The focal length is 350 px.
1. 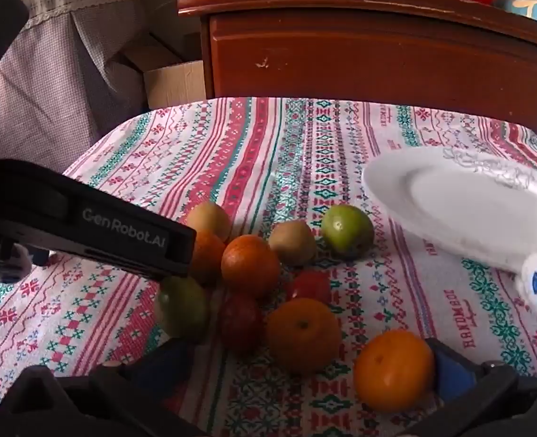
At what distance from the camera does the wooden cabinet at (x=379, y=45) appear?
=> About 35.5cm.
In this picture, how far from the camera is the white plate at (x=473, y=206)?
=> About 23.2cm.
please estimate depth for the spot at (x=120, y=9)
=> About 50.2cm.
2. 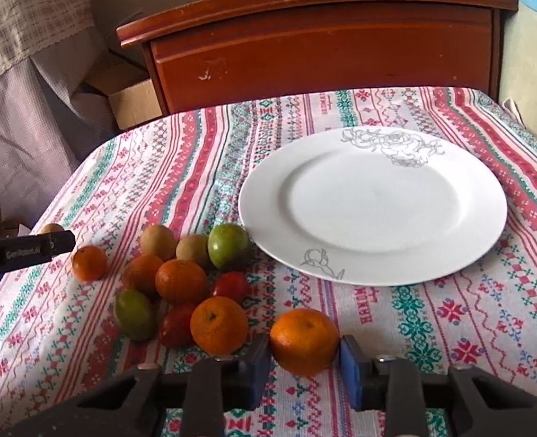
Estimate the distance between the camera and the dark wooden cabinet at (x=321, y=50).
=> About 38.9cm.
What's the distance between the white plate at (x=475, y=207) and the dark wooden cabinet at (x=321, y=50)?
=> About 26.9cm.
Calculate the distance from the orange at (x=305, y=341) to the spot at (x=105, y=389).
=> About 7.9cm.
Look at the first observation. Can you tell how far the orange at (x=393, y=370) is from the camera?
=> About 11.0cm.
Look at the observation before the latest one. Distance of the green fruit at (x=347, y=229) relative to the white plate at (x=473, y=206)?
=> About 11.6cm.
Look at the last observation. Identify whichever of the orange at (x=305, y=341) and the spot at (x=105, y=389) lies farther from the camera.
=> The orange at (x=305, y=341).
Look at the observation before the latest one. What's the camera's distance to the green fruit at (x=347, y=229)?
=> About 19.3cm.
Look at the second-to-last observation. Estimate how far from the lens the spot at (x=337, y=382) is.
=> About 13.6cm.
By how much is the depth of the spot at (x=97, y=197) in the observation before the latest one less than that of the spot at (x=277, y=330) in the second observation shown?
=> 2.7cm.
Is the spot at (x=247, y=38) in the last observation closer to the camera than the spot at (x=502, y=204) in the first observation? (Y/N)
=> N.
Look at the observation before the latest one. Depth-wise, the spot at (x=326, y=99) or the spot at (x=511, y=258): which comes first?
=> The spot at (x=511, y=258).
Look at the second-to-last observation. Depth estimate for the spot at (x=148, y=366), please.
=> About 10.0cm.
